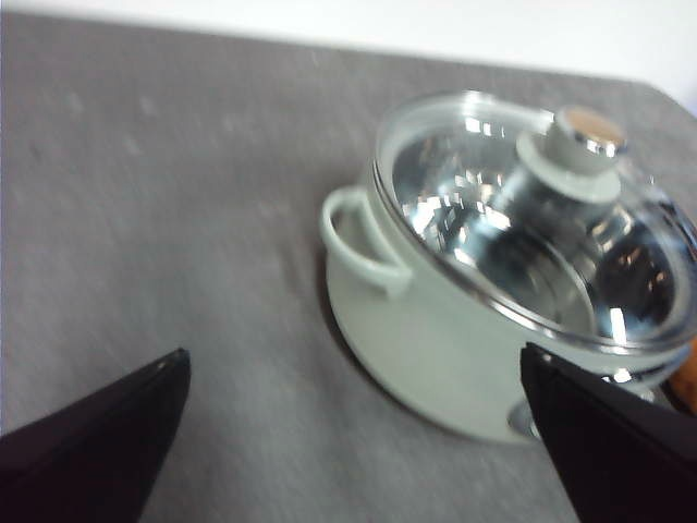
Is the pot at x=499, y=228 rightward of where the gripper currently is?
yes
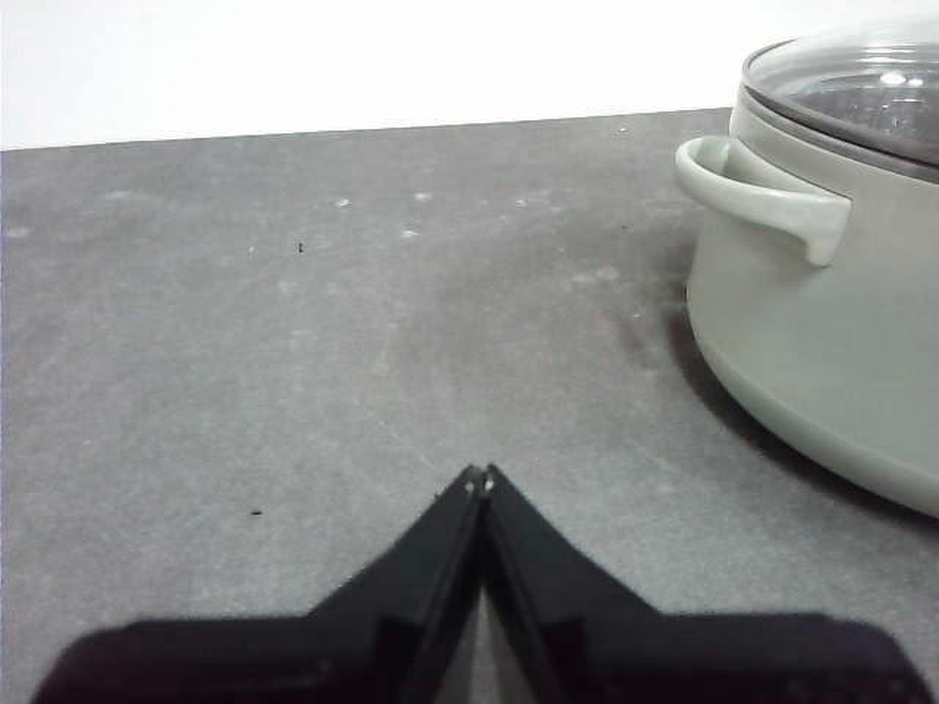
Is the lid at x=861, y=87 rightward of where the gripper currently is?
yes
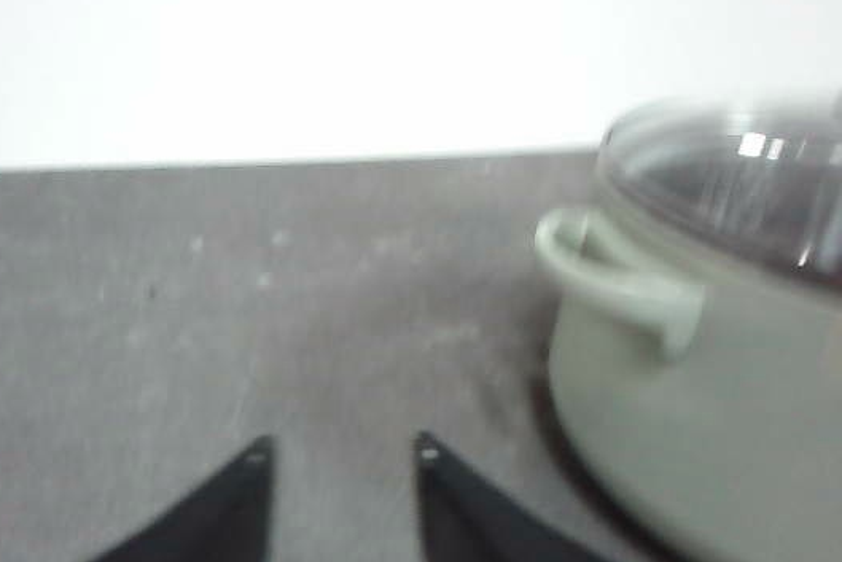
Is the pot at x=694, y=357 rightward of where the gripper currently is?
yes
